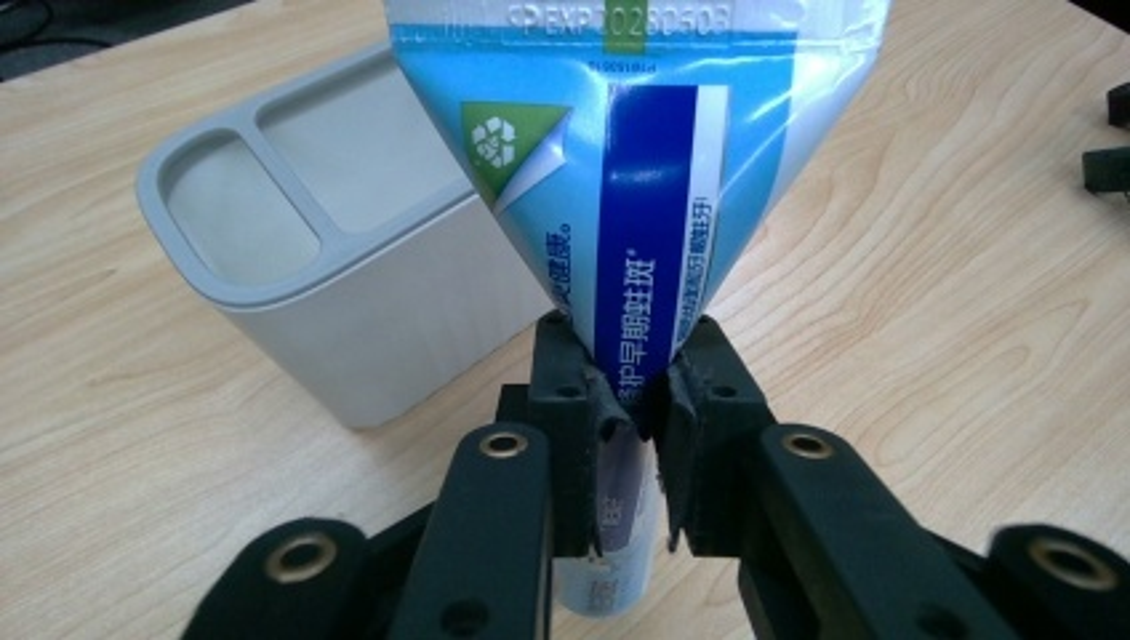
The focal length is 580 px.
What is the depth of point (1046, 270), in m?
0.300
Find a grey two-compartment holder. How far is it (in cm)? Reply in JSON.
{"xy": [331, 246], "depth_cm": 15.8}
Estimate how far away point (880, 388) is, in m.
0.265
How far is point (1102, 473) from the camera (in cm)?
24.8
